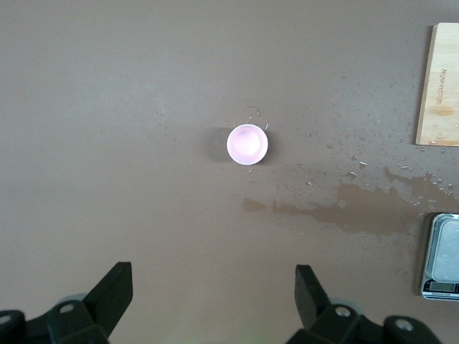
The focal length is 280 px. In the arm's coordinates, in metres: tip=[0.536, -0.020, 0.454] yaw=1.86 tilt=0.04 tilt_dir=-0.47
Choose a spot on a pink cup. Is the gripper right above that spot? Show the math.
Pink cup: at (247, 141)
Spot straight below the gripper: (233, 178)
Error right in the image ≈ 0.032 m
Error up in the image ≈ 0.081 m
Image right, in the arm's axes = (cos(yaw), sin(yaw)) = (cos(1.86), sin(1.86)) = (-0.285, 0.958)
Image up, in the arm's axes = (-sin(yaw), cos(yaw)) = (-0.958, -0.285)
Move = error right × image right + error up × image up = 0.032 × (-0.285, 0.958) + 0.081 × (-0.958, -0.285) = (-0.087, 0.008) m
Target = tip + move = (0.536, -0.020) + (-0.087, 0.008) = (0.449, -0.012) m
Length of the move = √((-0.087)² + 0.008²) = 0.087 m
Lined up (within 0.02 m)? 0.087 ≥ 0.02, so no
